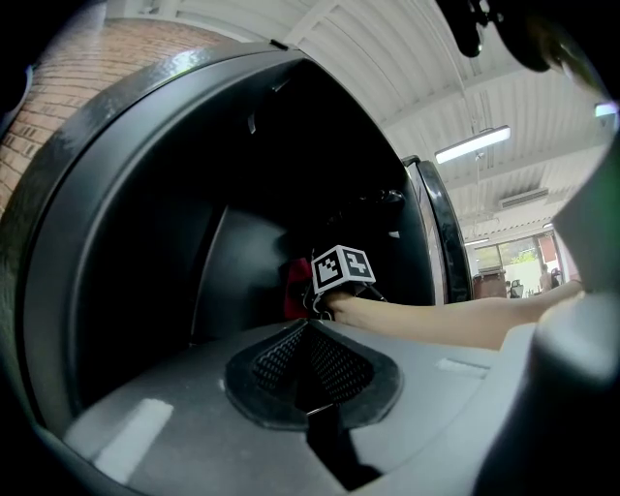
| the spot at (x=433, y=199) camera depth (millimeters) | 245 |
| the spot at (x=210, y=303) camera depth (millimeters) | 258 |
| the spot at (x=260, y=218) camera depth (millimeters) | 378 |
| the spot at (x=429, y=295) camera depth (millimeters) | 202 |
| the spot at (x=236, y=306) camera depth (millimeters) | 292 |
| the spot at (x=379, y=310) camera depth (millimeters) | 201 |
